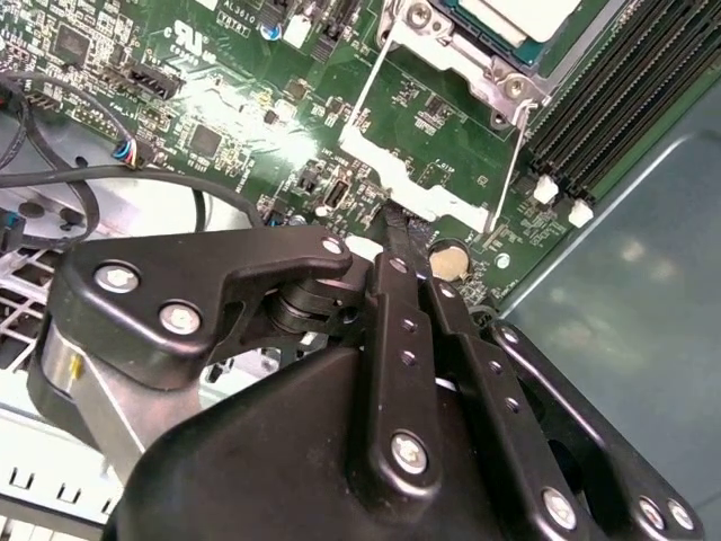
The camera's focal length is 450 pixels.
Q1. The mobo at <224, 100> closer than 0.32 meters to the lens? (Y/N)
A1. Y

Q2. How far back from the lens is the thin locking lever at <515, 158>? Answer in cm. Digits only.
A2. 19.0

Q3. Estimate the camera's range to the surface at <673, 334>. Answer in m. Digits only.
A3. 0.193

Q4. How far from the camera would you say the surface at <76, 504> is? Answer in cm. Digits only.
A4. 19.0

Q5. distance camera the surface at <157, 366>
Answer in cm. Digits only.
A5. 6.7

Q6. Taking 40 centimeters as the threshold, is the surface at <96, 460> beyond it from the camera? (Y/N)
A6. N

